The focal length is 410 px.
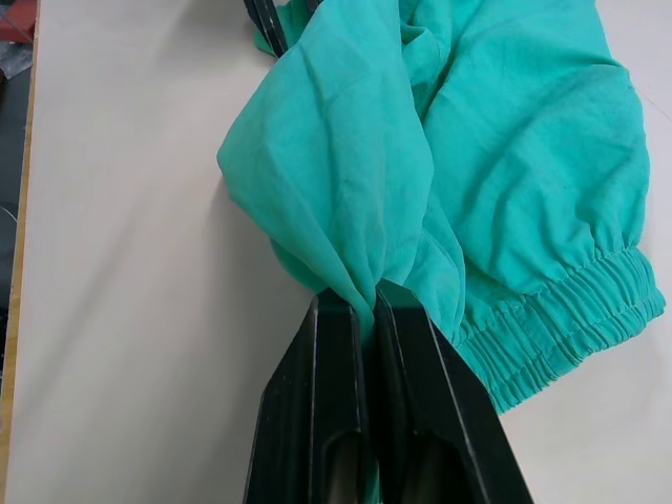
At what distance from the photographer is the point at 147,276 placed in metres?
0.203

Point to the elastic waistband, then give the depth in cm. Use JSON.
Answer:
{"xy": [568, 315], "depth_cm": 12.5}

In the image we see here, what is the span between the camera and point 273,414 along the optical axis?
0.201ft

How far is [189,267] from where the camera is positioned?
205 millimetres

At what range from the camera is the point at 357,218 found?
8.7 centimetres

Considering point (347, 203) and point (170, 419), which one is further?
point (170, 419)

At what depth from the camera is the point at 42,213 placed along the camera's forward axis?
236 millimetres

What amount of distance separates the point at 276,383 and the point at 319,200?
0.043m

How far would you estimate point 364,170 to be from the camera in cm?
9.3

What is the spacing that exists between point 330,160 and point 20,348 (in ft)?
0.726

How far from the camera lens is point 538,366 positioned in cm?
12.7

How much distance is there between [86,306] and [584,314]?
0.719 feet

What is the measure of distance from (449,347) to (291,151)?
59 millimetres

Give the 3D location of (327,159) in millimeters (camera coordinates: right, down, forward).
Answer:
(-2, -22, 98)

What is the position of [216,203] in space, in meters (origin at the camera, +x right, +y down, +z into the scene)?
(-0.066, -0.026, 0.228)

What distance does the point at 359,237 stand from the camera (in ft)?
0.282

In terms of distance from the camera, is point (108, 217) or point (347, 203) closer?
point (347, 203)
